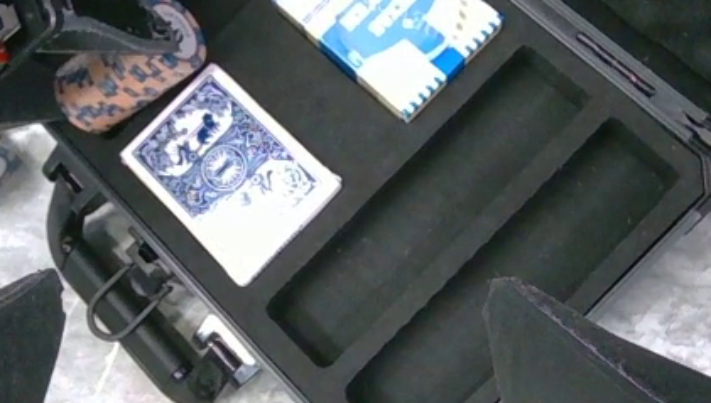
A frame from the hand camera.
point (605, 46) camera depth: 34.0 cm.
3D dist point (81, 299) to point (605, 46): 29.4 cm.
spatial distance point (461, 334) to point (115, 354): 18.9 cm.
